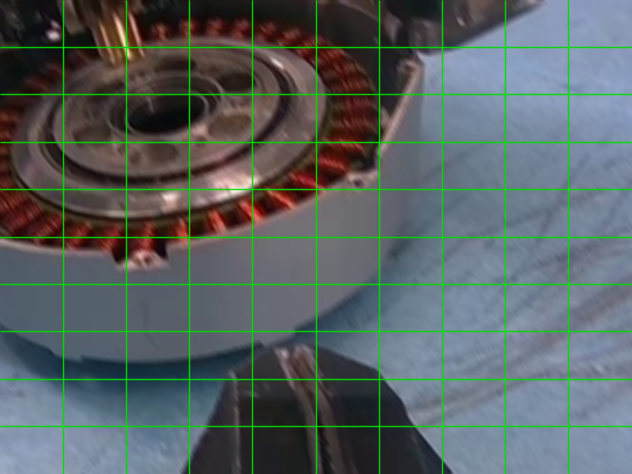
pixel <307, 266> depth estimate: 0.120 metres
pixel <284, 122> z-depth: 0.139 metres
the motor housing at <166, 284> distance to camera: 0.112 metres
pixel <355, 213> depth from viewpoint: 0.121 metres
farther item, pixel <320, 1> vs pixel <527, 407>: pixel <320, 1>
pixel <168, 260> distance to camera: 0.109 metres
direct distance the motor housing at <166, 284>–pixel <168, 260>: 0.005 metres
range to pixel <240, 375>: 0.089 metres
